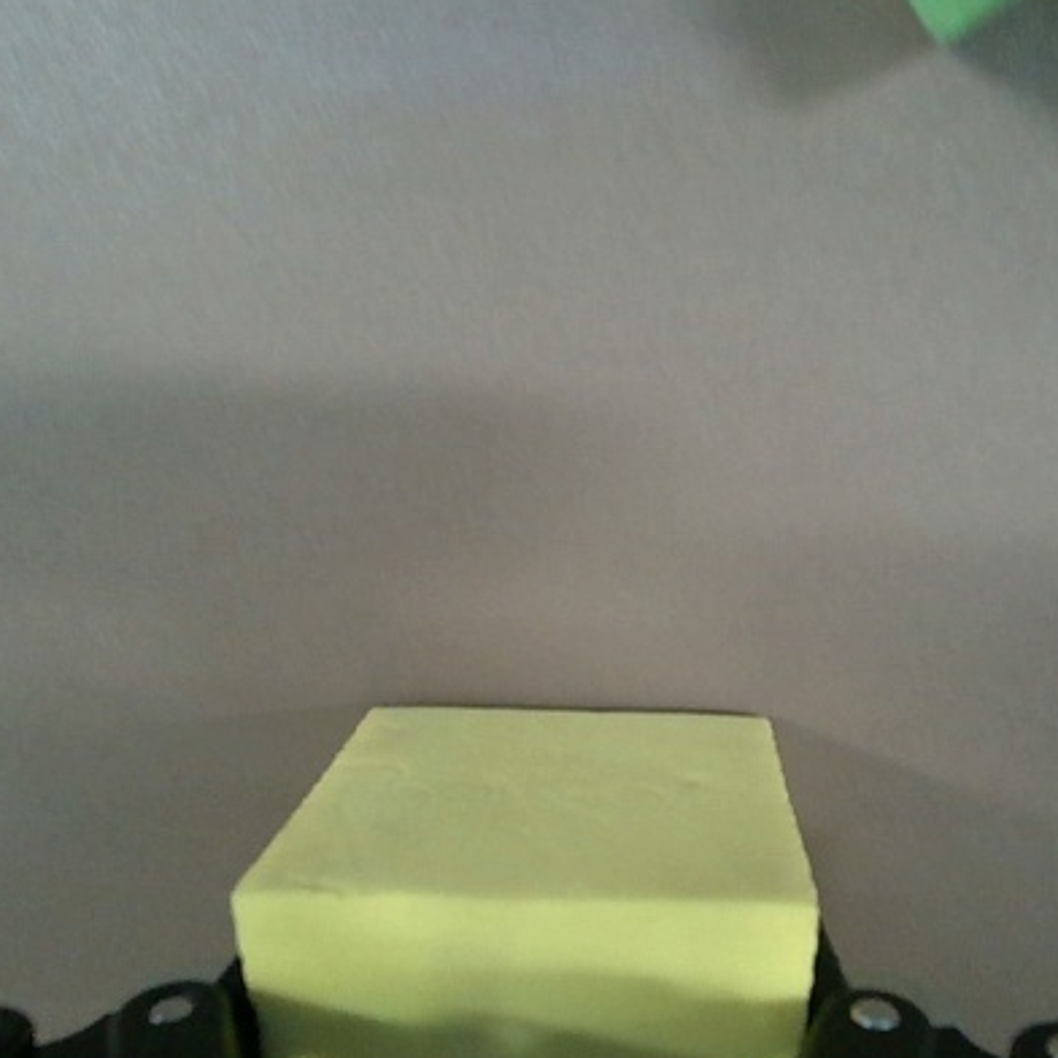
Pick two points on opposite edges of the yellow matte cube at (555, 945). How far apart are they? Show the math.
Real span ≈ 6.2 cm
Opposite edges: (241, 945), (813, 945)
Apparent span = 813 − 241 = 572 px
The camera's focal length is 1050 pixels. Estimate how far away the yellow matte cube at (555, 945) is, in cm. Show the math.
Distance from the camera = focal length × real span / apparent span = 1050 × 6.2 / 572 = 11.4 cm
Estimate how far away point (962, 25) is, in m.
0.138
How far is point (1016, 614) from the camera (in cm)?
16.1
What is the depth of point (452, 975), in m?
0.114
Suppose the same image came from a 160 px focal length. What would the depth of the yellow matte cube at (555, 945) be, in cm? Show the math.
Distance from the camera = focal length × real span / apparent span = 160 × 6.2 / 572 = 1.7 cm
